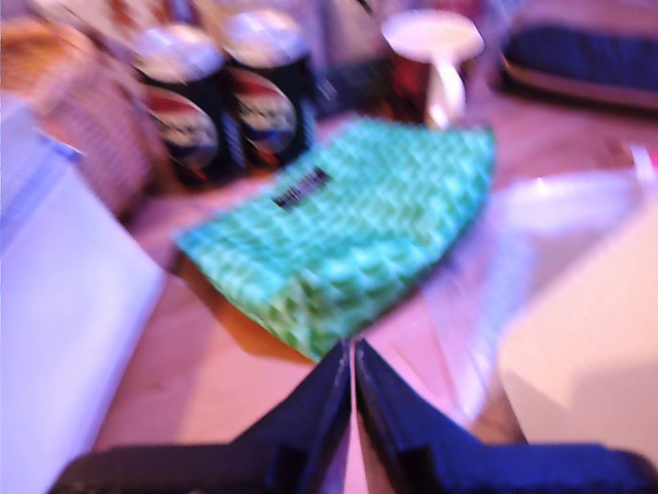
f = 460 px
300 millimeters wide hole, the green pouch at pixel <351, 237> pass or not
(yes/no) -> yes
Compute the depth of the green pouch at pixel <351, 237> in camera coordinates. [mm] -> 327 millimeters
